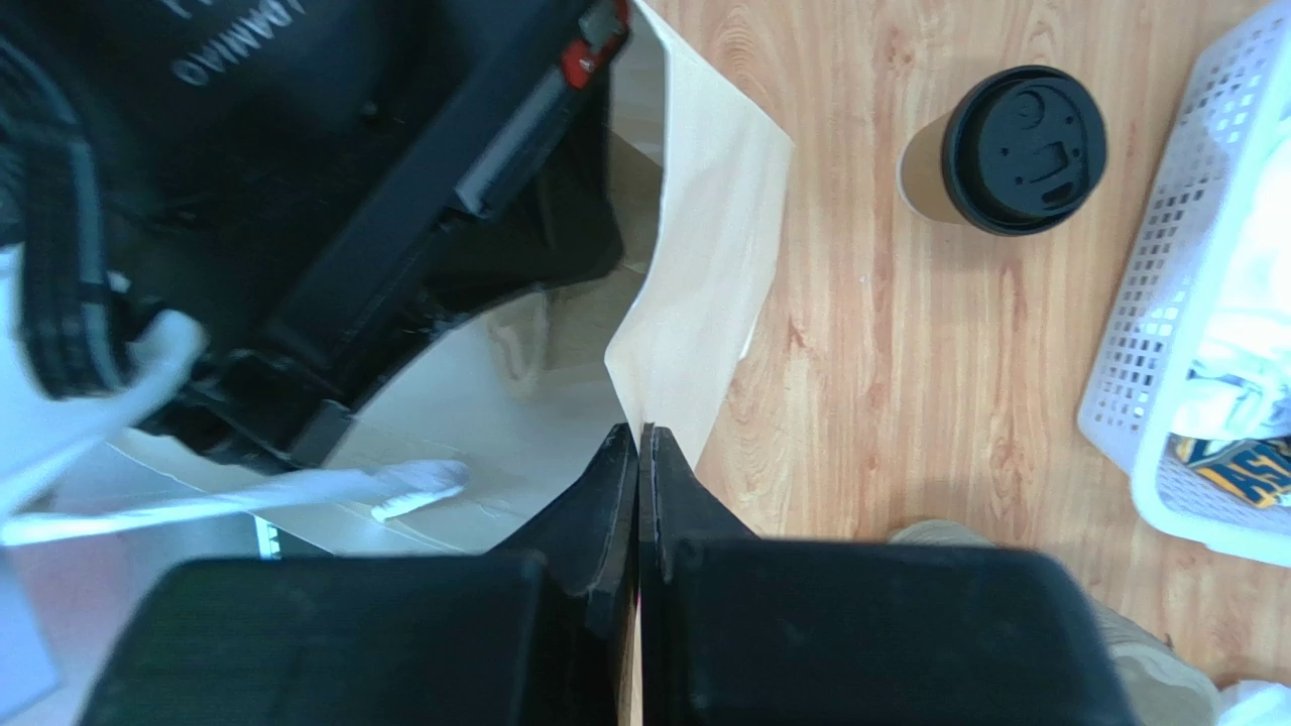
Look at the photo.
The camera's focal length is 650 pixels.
the matt plastic lid at (1024, 149) / the white basket at (1235, 107) distance: 162 mm
depth of the matt plastic lid at (1024, 149): 337 mm
the matt plastic lid at (1024, 149) breadth: 84 mm
the white basket at (1235, 107) depth: 381 mm
